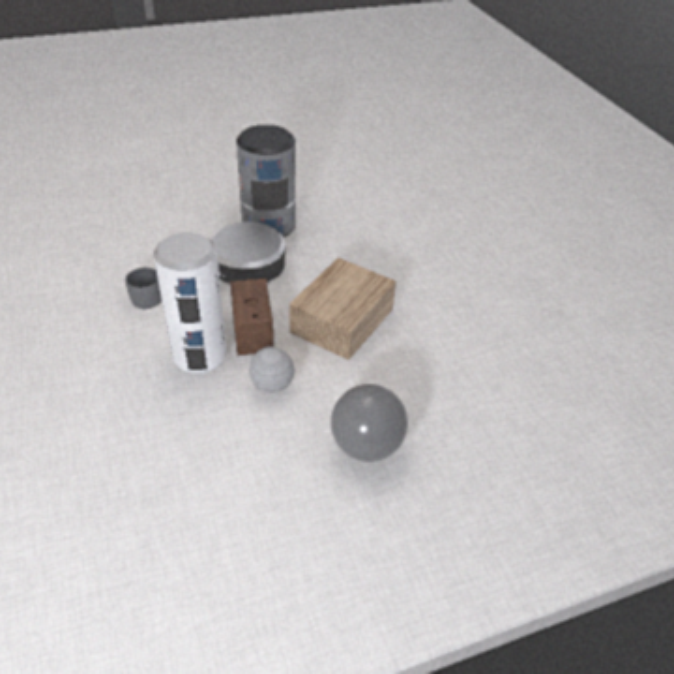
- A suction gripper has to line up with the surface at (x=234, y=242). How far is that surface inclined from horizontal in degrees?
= 0
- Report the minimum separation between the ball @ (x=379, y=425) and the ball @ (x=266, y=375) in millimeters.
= 59
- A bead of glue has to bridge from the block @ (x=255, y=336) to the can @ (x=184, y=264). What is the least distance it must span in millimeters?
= 9
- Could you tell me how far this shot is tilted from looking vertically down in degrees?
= 46
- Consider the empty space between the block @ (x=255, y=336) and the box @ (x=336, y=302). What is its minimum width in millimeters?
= 18
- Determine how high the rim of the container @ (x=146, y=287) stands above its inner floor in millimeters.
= 25
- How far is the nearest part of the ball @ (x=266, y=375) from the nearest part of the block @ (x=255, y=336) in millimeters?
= 23
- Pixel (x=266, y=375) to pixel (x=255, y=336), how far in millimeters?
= 61
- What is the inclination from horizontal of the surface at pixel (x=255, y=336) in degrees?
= 90
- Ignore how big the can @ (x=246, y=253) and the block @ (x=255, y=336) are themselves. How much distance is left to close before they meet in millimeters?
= 35
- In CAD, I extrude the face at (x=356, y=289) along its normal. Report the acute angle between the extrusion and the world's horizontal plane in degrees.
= 90
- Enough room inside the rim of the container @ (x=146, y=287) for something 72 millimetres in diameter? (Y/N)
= N.
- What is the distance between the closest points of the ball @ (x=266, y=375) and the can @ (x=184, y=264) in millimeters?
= 35
